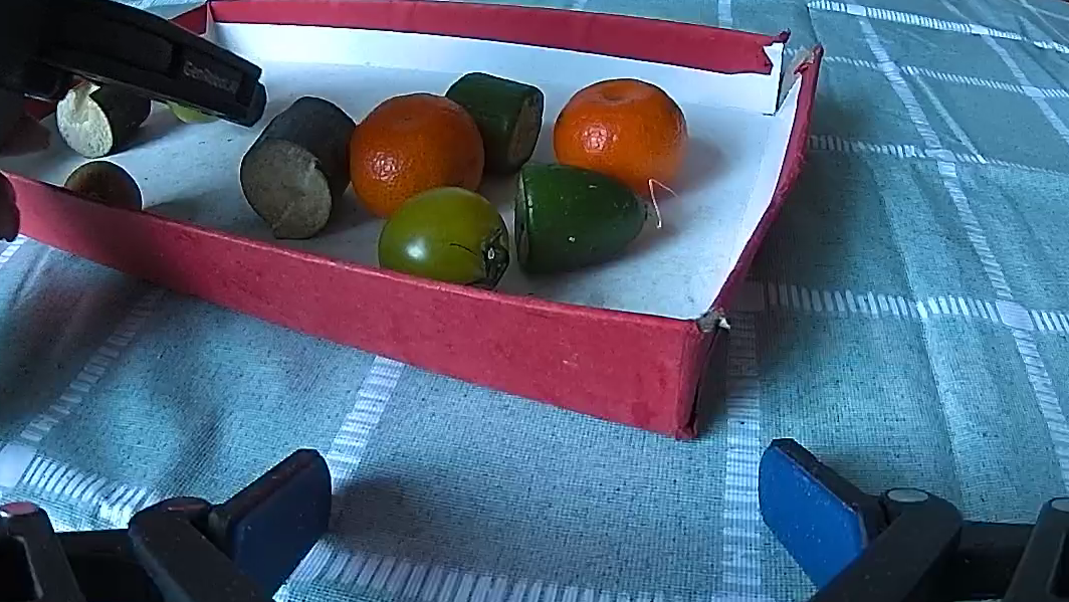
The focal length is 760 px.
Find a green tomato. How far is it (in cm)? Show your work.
Location: (444, 233)
Edges: (385, 221), (510, 246)
Apparent size = √((510 - 385)² + (246 - 221)²) = 127 px
Physical size ≈ 3.4 cm
Depth = focal length · physical size / apparent size = 760 · 3.4 / 127 = 20.3 cm
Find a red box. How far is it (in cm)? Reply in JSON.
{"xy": [617, 365], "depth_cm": 16.2}
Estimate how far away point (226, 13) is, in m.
0.381
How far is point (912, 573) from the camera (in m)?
0.071
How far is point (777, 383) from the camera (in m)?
0.185
